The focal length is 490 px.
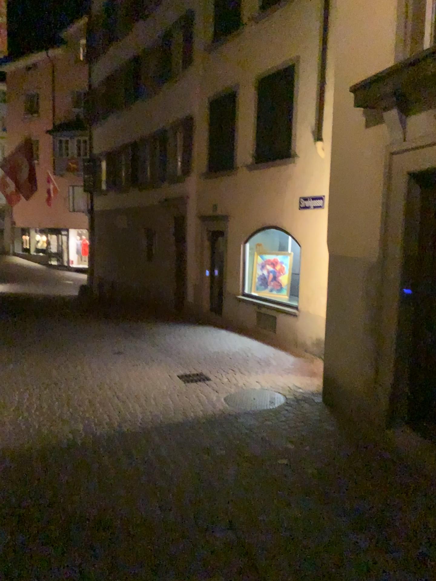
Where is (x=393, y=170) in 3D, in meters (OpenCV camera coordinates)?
(1.56, -1.01, 4.30)

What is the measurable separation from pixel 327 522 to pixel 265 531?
0.40 m

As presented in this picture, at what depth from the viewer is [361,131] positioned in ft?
15.4

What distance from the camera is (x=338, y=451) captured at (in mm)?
4098

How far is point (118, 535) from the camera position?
284 cm

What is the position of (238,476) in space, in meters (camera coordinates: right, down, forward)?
(0.16, 1.44, 3.62)

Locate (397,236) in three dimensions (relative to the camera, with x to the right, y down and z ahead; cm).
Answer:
(161, -43, 432)

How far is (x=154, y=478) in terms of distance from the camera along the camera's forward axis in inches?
141

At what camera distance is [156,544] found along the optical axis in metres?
2.73

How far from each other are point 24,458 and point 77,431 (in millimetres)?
636

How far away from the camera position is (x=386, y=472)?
3719 mm

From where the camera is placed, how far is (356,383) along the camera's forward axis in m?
4.82

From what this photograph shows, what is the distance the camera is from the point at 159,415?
4.84 metres

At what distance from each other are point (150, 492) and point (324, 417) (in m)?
2.21

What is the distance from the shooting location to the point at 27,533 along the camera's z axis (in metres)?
2.85

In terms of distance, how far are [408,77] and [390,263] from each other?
5.14 ft

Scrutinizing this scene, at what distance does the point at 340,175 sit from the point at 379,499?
3004mm

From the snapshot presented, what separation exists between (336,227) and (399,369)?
1.51 m
